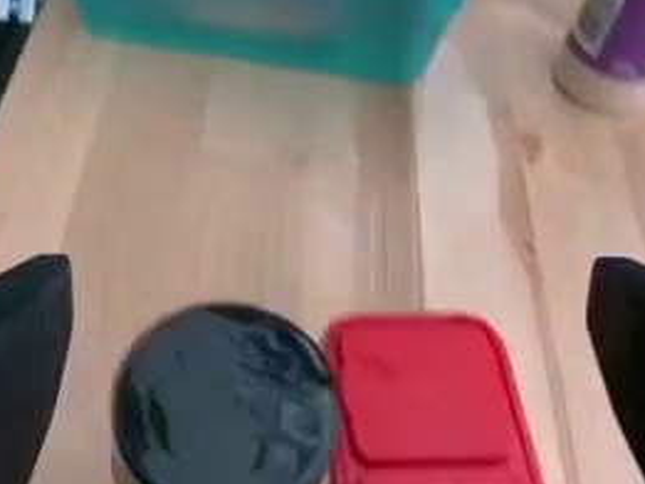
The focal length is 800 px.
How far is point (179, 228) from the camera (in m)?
0.32
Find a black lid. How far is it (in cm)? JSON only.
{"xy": [226, 406], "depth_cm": 15.2}
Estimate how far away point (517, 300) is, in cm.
30.6
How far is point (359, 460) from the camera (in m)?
0.18
